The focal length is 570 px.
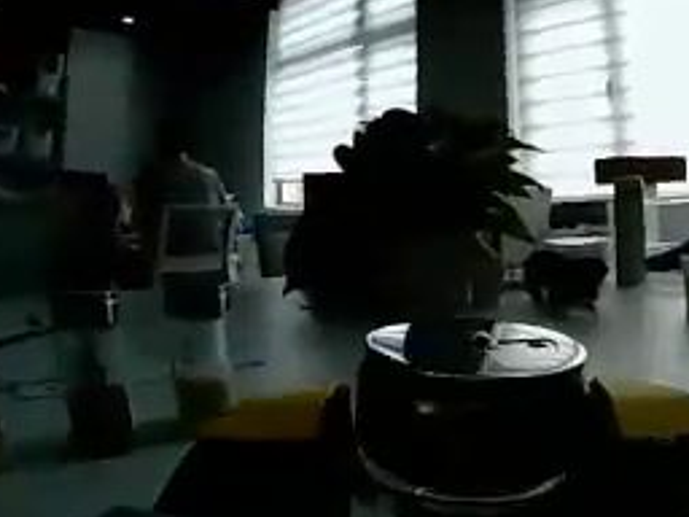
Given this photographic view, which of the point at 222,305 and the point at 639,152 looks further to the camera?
the point at 639,152

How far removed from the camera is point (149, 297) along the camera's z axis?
107.5cm

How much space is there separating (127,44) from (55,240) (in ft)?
14.532

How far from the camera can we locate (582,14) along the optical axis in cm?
230.0

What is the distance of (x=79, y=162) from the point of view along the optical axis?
4.575 metres

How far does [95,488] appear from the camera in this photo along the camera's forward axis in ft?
1.088

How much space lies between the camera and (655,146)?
6.903 ft

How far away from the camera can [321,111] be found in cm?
387.1

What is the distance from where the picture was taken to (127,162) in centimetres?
485.3

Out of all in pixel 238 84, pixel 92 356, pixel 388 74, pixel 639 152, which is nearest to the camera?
pixel 92 356

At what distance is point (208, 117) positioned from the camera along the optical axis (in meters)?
5.078

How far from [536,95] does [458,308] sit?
6.384 feet

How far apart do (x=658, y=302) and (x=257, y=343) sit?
0.631 meters

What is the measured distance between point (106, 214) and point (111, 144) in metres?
4.032

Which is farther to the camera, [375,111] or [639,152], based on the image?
[375,111]

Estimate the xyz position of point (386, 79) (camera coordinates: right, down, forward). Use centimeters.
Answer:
(24.3, -109.7, 335.7)

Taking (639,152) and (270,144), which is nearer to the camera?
(639,152)

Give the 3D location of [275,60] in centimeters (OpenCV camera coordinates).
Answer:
(-59.0, -154.7, 433.2)

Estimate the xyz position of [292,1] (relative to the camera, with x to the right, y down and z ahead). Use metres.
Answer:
(-0.482, -1.996, 4.164)

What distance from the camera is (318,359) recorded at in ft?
2.206

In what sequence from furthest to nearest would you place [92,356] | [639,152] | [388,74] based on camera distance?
[388,74]
[639,152]
[92,356]

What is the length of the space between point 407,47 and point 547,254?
8.476 ft

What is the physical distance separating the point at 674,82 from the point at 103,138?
4516 millimetres
